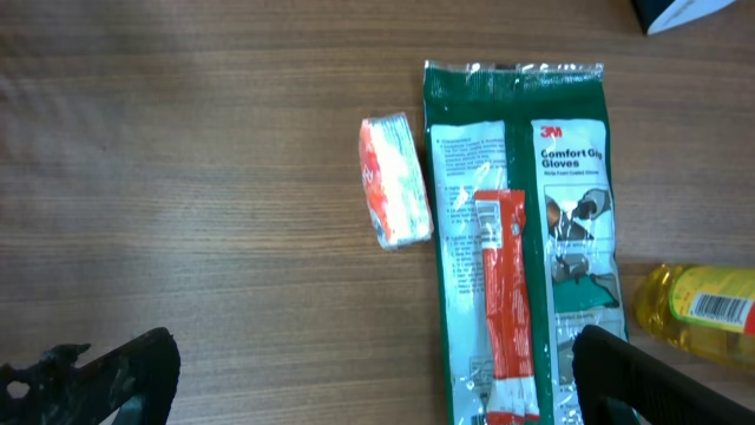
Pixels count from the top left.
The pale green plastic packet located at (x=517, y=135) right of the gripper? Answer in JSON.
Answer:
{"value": true}
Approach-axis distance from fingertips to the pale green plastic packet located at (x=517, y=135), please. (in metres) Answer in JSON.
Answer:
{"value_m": 0.190}
